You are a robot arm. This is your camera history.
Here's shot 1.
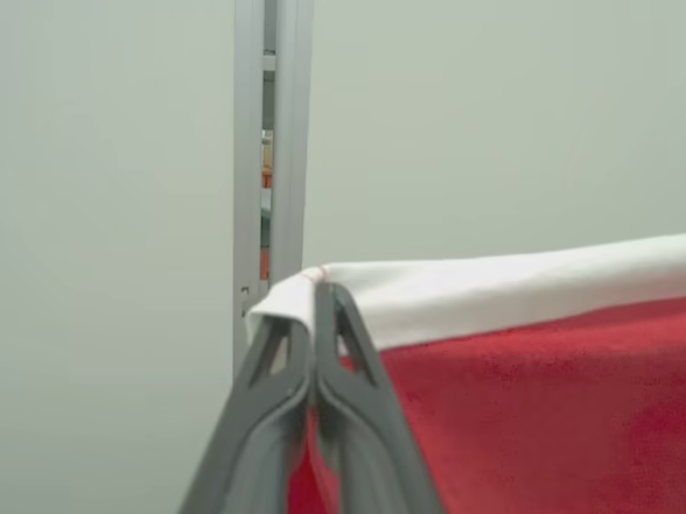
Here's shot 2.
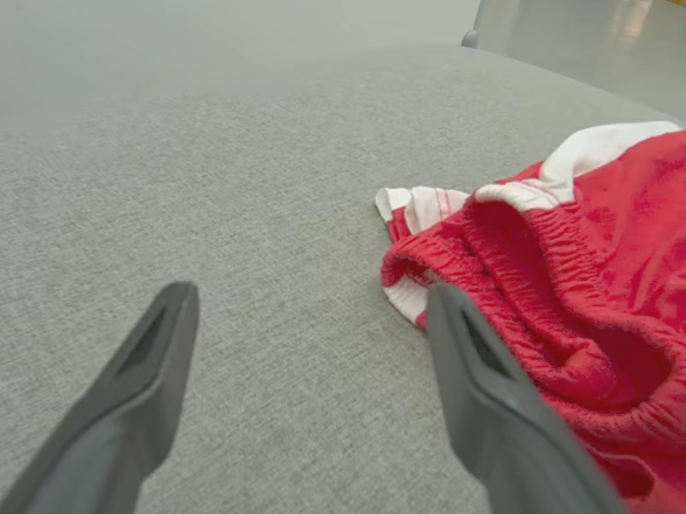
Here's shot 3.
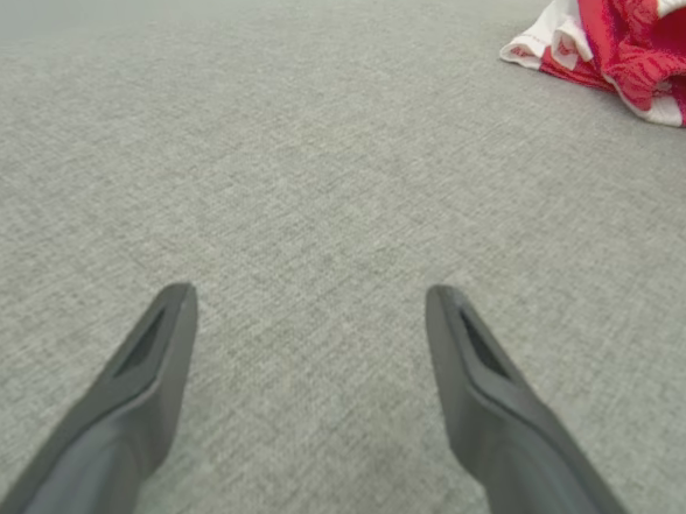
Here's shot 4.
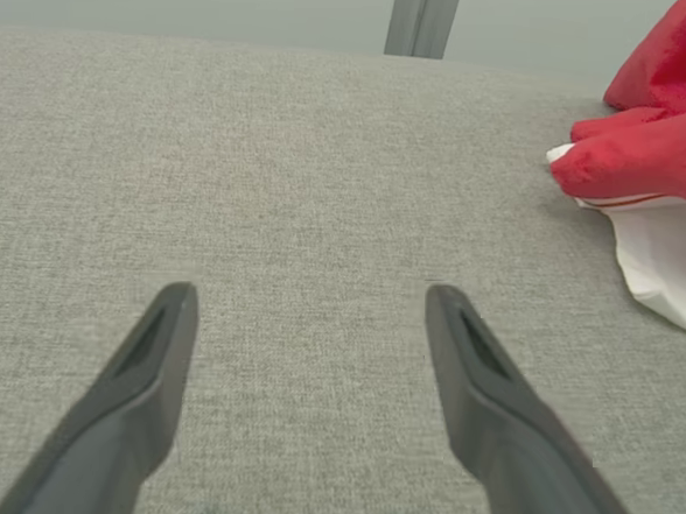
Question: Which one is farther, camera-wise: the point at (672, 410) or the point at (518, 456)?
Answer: point at (672, 410)

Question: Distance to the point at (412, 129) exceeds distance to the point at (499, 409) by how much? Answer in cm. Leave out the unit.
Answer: 22.0

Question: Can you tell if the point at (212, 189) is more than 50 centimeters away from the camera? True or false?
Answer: false

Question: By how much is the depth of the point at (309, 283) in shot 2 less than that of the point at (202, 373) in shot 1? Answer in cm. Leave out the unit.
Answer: 41.6

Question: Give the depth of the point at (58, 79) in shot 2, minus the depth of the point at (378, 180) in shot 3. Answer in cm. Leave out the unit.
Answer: 42.2

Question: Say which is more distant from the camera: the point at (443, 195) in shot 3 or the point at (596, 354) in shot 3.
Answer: point at (443, 195) in shot 3

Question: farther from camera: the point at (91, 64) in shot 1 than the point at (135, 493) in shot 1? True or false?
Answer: false

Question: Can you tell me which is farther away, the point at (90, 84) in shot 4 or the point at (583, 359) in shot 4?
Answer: point at (90, 84) in shot 4

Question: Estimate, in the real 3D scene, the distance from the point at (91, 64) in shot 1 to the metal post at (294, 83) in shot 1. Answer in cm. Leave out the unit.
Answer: 20.7

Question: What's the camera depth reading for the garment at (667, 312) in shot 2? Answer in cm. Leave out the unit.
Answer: 18.8

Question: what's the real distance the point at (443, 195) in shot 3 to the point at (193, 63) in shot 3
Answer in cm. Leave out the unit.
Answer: 13.0

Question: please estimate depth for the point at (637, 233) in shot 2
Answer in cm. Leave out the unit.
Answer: 21.0

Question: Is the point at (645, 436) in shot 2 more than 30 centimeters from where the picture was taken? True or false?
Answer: false

